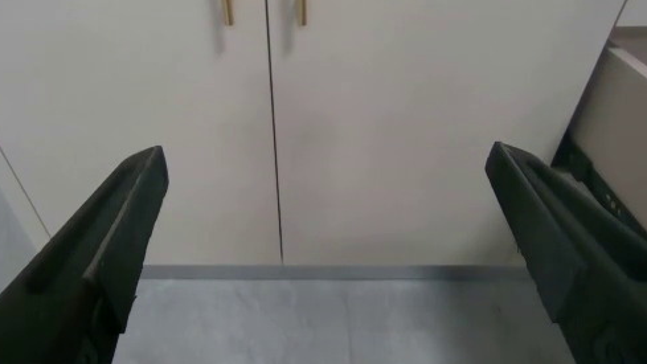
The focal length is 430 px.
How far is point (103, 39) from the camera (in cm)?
52.7
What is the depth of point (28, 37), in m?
0.522
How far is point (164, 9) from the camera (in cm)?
50.5
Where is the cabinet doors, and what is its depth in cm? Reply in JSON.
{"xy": [405, 94], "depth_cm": 58.3}
